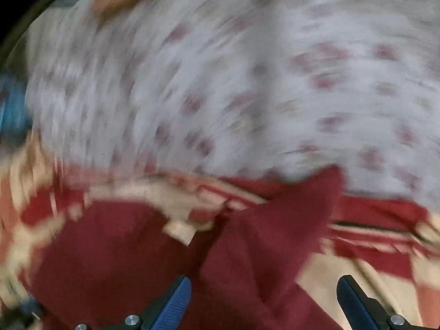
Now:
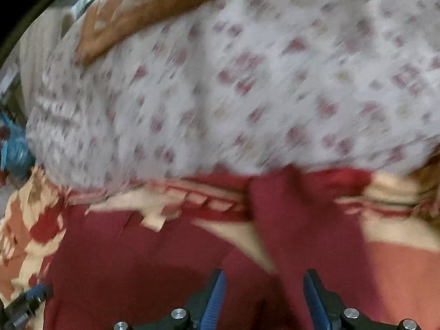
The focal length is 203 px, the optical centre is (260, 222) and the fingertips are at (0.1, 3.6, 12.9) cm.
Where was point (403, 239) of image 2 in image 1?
out of view
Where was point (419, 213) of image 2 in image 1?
out of view
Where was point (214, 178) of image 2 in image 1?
[265, 187]
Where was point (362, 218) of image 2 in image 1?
[411, 258]
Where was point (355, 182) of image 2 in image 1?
[412, 218]
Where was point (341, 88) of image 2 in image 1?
[421, 116]
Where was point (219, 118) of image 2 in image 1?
[284, 113]
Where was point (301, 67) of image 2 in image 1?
[387, 79]
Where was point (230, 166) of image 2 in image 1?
[285, 175]
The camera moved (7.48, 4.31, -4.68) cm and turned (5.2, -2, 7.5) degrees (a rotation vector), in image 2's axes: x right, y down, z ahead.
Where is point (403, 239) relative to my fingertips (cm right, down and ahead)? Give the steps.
In image 1: out of view, so can't triangulate
Depth by eye: about 21.4 cm
Right of the camera: about 18.4 cm
Down from the camera: about 2.1 cm
From the fingertips = (right, down, depth) - fingertips = (18.4, 2.1, 21.4) - (0.1, 3.6, 12.9) = (18.3, -1.5, 8.5) cm
Would closing now pinch that exact spot? no
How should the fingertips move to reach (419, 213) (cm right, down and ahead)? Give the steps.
In image 1: out of view, so can't triangulate
Depth by eye: about 22.7 cm
Right of the camera: about 22.9 cm
Down from the camera: about -1.4 cm
From the fingertips = (right, down, depth) - fingertips = (22.9, -1.4, 22.7) - (0.1, 3.6, 12.9) = (22.8, -5.0, 9.8) cm
Would closing now pinch that exact spot? no
